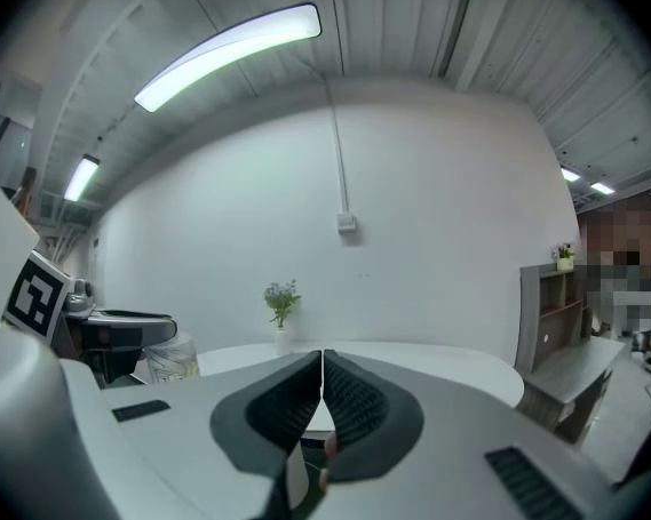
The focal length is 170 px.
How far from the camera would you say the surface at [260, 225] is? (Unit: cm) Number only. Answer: 89.2
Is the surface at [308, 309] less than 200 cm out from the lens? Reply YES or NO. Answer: YES
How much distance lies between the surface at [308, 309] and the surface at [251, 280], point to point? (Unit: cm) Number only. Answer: 34.4
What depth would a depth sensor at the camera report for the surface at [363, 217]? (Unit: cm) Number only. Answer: 80.9
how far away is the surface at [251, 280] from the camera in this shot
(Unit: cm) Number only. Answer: 87.4
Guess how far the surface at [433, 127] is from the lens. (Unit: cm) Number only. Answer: 78.6
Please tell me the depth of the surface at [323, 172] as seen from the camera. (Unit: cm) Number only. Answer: 86.1
